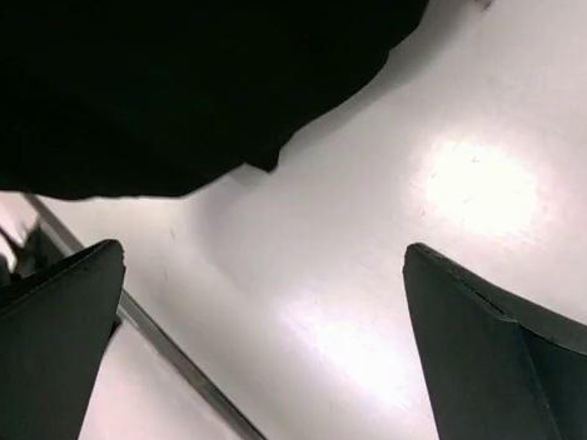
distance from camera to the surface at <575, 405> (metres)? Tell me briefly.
The surface at <575, 405> sits about 0.065 m away.

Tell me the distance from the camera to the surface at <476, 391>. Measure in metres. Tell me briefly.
About 0.098 m.

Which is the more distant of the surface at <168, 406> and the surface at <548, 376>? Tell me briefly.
The more distant is the surface at <168, 406>.

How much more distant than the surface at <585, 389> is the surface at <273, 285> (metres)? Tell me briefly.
0.360 m behind.

